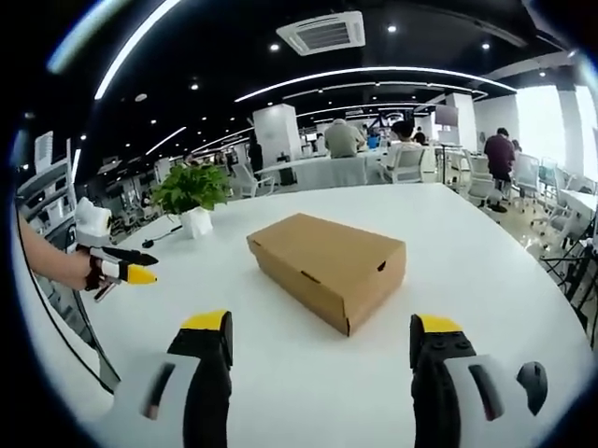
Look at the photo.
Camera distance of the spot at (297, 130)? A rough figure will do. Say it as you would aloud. Five hundred forty-seven centimetres.
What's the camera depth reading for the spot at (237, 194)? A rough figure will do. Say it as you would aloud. Two hundred ninety-nine centimetres.
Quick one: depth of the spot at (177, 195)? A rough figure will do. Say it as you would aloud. Sixty-one centimetres.
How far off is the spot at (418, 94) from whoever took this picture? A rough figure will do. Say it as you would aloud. Four hundred ninety-nine centimetres.
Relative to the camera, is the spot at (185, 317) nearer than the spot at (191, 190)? Yep.
